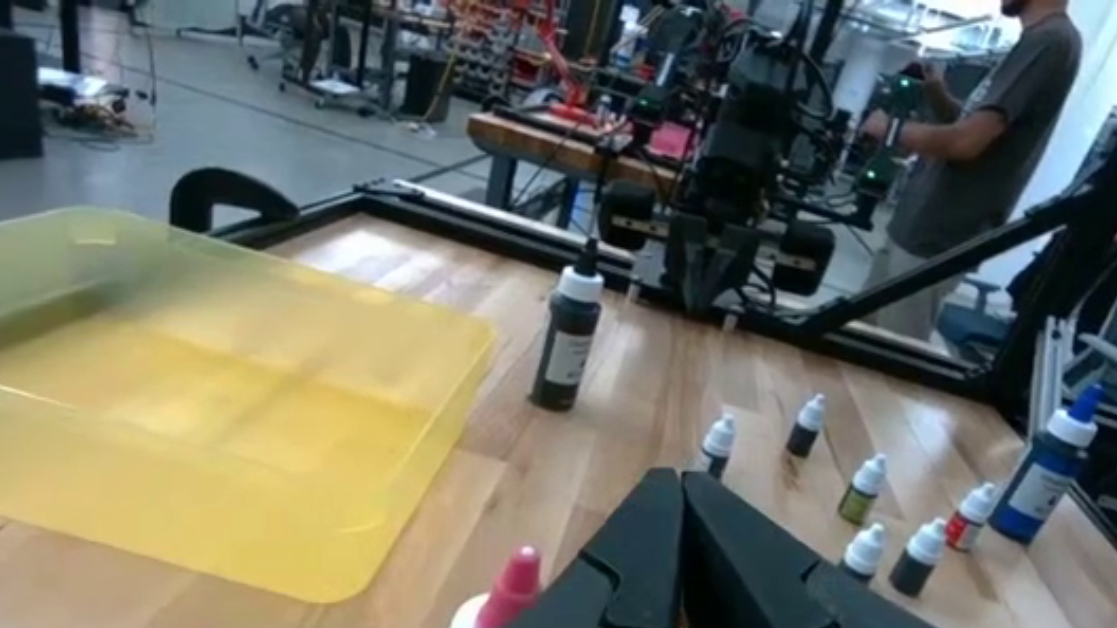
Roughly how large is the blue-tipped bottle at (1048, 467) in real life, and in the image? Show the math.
True span ~ 11.9 cm
Edge pixels: (1009, 536), (1096, 386)
Span in the image = sqrt((1096 - 1009)**2 + (536 - 386)**2) = 173 px
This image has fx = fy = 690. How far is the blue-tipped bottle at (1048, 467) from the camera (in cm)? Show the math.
Depth = focal length * true span / span in the image = 690 * 11.9 / 173 = 47.5 cm
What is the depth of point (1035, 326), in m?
0.735
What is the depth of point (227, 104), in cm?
367.2
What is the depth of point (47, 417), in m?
0.246
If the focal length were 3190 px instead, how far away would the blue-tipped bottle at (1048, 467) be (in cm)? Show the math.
Depth = focal length * true span / span in the image = 3190 * 11.9 / 173 = 219.4 cm
